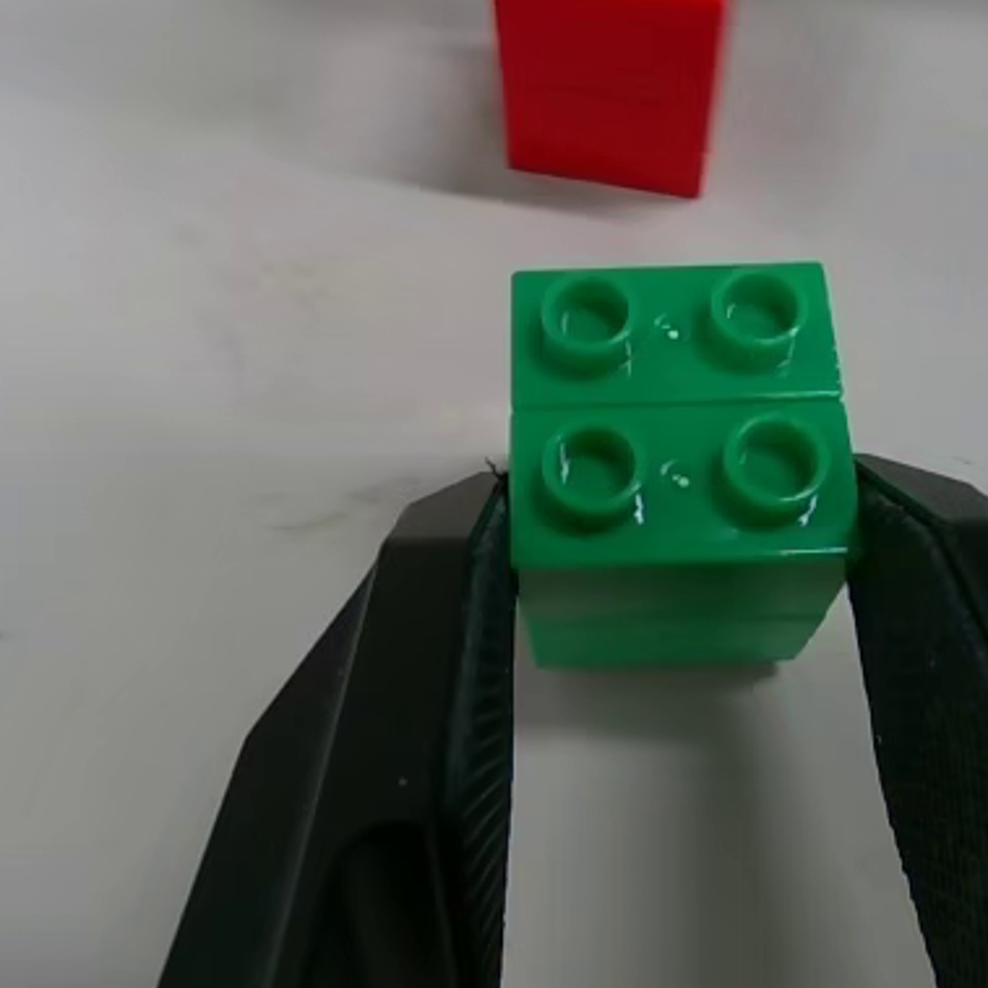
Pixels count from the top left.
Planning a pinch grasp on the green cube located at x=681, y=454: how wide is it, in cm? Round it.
I'd say 3 cm.
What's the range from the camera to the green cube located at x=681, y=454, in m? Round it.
0.09 m from the camera.
